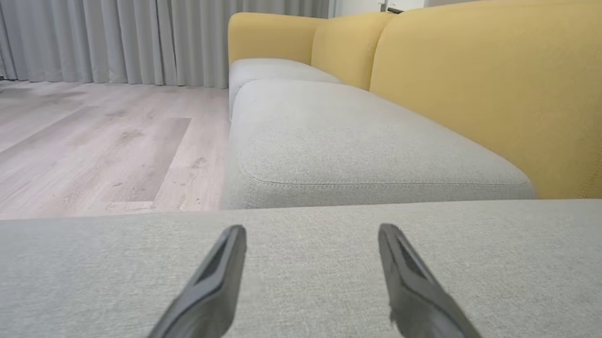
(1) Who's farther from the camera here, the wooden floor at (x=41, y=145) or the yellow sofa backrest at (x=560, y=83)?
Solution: the wooden floor
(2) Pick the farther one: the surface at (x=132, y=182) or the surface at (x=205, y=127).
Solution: the surface at (x=205, y=127)
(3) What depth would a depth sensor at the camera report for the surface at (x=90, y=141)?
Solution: about 65.6 in
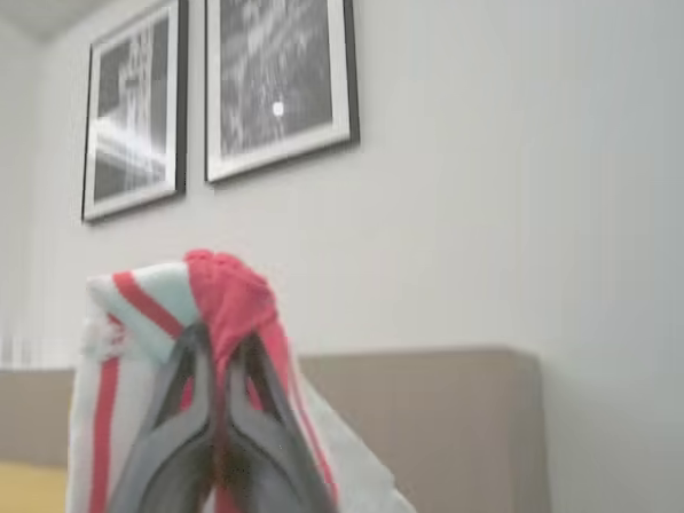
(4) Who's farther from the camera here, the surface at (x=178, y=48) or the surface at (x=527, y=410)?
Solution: the surface at (x=178, y=48)
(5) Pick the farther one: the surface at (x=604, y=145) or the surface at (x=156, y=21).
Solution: the surface at (x=156, y=21)
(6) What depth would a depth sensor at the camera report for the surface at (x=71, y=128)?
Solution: about 52.7 in
